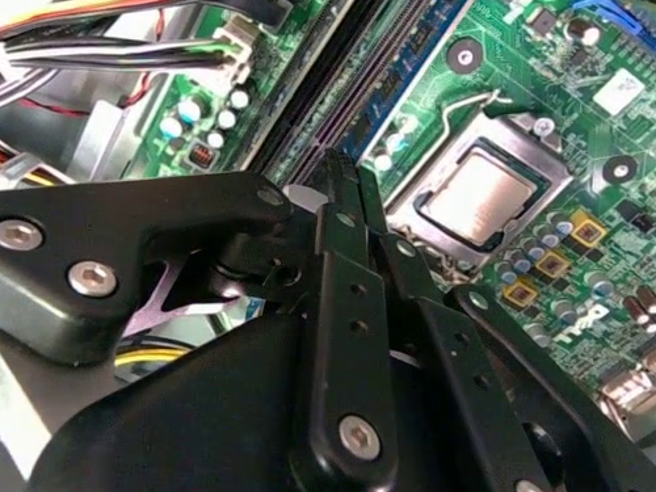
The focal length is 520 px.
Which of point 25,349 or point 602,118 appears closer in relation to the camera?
point 25,349

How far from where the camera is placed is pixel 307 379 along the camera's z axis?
7.4 centimetres

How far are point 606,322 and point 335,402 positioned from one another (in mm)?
208

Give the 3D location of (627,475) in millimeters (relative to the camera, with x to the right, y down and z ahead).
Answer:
(50, 38, 91)

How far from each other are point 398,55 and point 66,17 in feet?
0.334

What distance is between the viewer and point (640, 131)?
0.187 m

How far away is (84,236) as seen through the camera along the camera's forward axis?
3.11 inches

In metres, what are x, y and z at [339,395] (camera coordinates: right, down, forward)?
(0.001, 0.020, 0.071)

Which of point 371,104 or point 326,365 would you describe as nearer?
point 326,365

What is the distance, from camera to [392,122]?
187 millimetres

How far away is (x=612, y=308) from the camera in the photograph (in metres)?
0.233

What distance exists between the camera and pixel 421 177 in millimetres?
195

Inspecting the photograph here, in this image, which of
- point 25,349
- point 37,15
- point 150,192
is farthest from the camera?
point 37,15

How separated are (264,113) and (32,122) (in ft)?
0.341

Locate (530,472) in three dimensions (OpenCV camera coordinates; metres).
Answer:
(0.028, 0.032, 0.076)

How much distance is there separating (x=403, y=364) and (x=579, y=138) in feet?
0.438

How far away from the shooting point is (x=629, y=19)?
152 mm

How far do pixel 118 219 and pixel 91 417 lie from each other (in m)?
0.036

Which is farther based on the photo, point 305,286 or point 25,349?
point 305,286

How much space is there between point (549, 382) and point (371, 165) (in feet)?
0.361

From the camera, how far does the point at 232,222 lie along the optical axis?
0.350 ft

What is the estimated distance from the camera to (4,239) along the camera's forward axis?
0.071 m

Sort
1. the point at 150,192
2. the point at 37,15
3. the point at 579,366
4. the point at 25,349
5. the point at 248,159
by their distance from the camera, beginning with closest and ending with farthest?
the point at 25,349 → the point at 150,192 → the point at 37,15 → the point at 248,159 → the point at 579,366
